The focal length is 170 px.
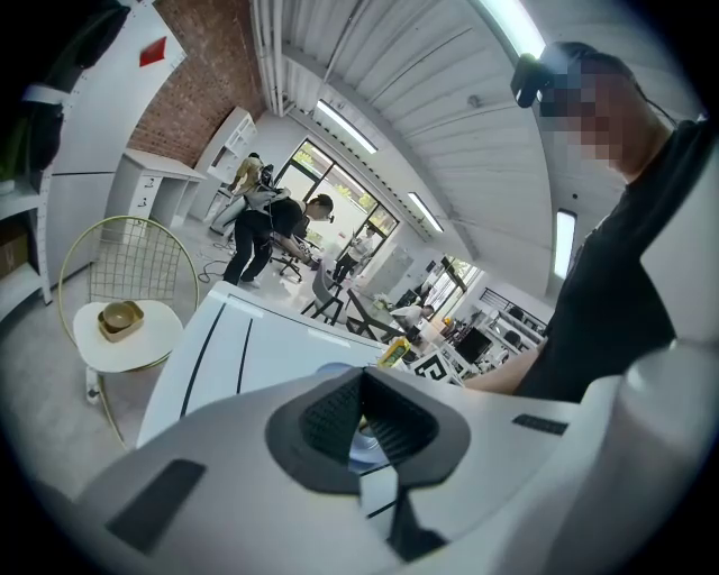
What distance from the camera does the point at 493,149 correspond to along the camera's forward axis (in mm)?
1262

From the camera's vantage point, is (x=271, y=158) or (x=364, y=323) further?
(x=271, y=158)

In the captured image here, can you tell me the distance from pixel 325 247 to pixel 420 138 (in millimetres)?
3231

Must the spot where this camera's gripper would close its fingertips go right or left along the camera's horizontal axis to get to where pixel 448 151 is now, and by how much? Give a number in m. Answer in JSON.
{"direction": "right", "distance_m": 1.165}

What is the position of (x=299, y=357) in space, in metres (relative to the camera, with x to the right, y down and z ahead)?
(-0.154, 0.181, 0.394)

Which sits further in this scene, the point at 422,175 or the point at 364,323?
the point at 422,175

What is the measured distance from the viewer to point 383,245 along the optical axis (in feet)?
15.064

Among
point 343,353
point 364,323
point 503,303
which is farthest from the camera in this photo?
point 503,303

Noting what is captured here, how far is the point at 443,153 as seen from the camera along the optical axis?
186.3 cm

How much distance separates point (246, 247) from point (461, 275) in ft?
15.547

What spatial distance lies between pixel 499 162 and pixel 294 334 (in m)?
2.514

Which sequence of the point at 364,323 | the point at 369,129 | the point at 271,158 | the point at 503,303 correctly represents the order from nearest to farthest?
the point at 364,323, the point at 369,129, the point at 271,158, the point at 503,303

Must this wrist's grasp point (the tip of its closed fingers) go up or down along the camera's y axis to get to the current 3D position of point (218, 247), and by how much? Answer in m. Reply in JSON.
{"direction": "up", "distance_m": 0.576}

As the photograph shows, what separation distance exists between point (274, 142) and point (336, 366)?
447.7cm

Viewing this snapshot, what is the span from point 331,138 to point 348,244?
2.652 meters

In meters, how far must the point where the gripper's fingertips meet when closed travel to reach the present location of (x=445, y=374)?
0.191

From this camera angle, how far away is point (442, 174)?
2.287 m

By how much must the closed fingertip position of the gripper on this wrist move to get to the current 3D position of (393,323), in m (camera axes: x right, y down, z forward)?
(0.371, 0.385, 1.782)

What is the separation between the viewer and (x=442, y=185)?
254.9 centimetres

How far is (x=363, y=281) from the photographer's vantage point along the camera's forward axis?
4.628 meters

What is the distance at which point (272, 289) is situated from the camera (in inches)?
82.91

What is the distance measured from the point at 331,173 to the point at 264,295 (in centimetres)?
353.9

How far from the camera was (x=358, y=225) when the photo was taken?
439.0cm

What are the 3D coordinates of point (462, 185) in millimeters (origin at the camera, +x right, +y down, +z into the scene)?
(1590, -1568, 2196)

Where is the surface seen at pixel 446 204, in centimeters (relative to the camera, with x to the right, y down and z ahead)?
(162.7, -153.6, 283.7)

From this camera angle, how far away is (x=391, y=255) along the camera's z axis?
440.5cm

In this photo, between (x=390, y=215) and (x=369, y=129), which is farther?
(x=390, y=215)
